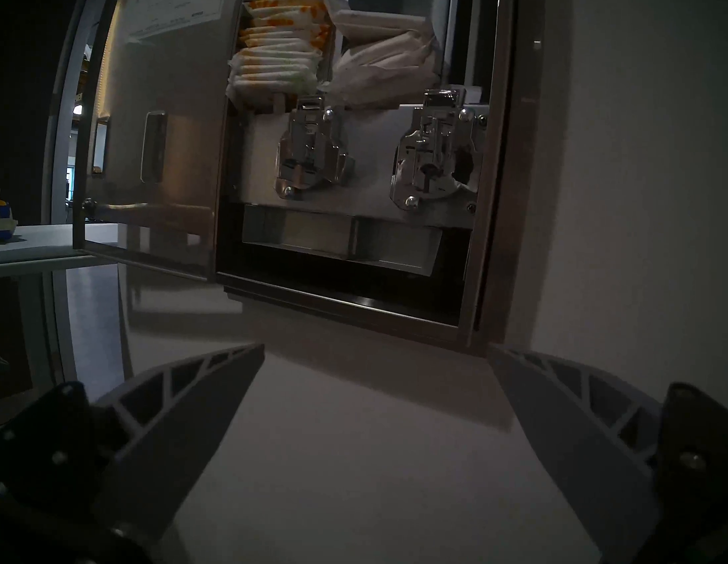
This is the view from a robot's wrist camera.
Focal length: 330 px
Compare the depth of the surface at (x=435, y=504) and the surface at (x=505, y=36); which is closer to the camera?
surface at (x=505, y=36)
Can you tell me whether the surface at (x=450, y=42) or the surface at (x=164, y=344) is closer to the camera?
surface at (x=450, y=42)
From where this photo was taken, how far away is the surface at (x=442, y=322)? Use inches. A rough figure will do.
10
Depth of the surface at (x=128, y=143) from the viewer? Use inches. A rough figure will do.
16
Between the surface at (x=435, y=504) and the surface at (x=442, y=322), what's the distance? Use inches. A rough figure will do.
9
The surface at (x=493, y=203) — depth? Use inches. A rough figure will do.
9
